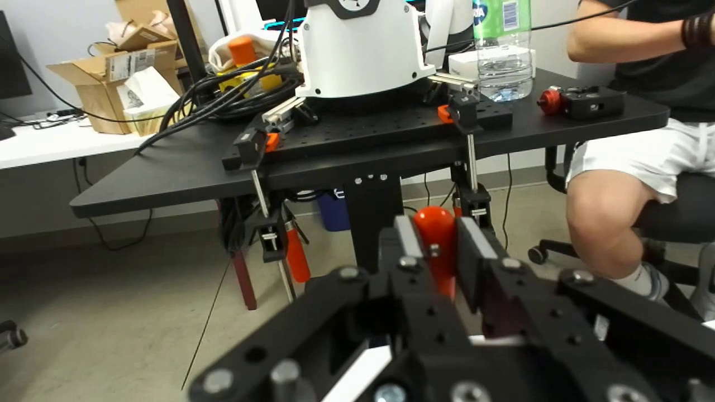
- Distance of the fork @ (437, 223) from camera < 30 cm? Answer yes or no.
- yes
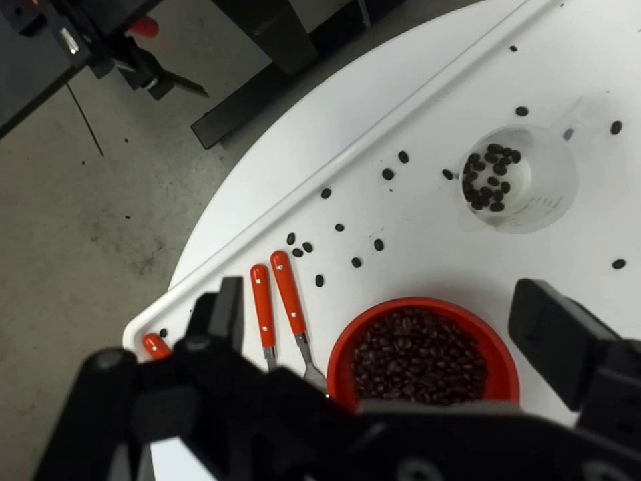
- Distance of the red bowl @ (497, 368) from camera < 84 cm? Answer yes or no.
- yes
